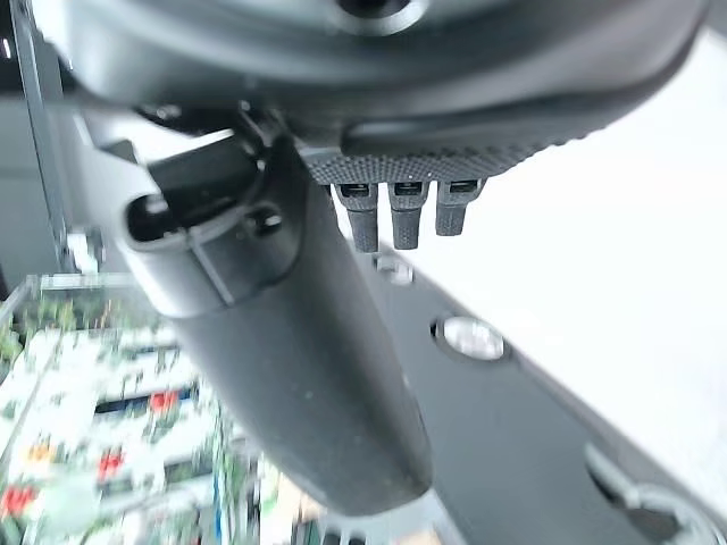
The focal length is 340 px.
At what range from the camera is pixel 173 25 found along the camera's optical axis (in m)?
0.039

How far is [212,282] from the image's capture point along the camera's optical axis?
5.5cm

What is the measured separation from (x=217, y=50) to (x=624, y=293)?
74.4cm

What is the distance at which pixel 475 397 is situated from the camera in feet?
2.158

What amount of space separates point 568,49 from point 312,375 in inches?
2.56

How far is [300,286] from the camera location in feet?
0.198

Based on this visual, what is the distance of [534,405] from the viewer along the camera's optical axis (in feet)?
2.147

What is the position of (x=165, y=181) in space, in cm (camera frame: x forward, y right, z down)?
(5.3, -3.0, -1.5)

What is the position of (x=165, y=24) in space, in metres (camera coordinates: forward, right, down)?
(0.039, -0.023, -0.029)

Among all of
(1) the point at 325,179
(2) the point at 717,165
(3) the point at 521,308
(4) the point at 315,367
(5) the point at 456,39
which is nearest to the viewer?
(5) the point at 456,39

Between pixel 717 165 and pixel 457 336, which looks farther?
pixel 457 336

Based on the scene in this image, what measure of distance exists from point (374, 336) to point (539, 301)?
787 millimetres

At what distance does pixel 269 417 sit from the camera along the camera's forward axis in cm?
7.1

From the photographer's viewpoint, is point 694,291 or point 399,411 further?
point 694,291

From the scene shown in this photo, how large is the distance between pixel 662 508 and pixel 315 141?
723mm

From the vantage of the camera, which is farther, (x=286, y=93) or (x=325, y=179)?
(x=325, y=179)

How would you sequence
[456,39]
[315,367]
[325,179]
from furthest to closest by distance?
[325,179] > [315,367] > [456,39]

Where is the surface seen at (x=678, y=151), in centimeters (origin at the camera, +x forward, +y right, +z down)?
(52.2, 48.7, -19.8)

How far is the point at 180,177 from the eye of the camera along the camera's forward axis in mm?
53

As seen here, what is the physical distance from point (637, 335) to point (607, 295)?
8.3 centimetres

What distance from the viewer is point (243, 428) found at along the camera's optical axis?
3.02 inches

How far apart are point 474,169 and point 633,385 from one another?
0.715m

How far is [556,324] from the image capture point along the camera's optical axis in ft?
2.379
